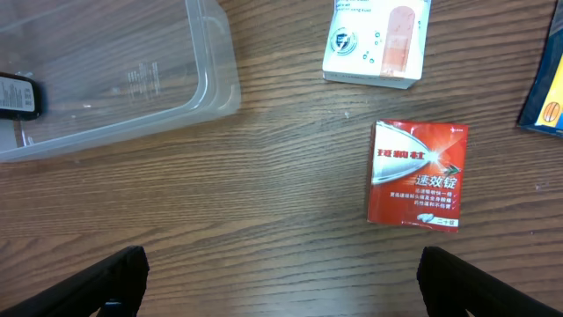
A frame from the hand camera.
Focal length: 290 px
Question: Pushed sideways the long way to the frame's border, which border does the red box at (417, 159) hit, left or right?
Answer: left

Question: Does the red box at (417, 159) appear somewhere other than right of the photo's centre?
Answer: no

